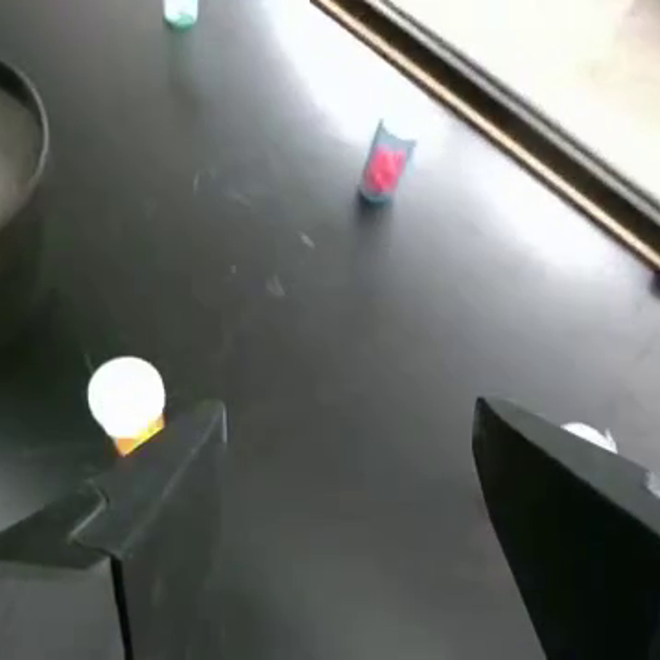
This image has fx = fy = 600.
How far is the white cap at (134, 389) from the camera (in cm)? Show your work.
Physical size ≈ 2.6 cm
Edge pixels: (94, 417), (158, 374)
Size in the image = √((158 - 94)² + (417 - 374)²) = 77 px
Distance = focal length · physical size / size in the image = 600 · 2.6 / 77 = 20.3 cm
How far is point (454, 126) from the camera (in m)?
0.401
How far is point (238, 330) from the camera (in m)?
0.304
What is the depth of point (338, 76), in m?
0.410
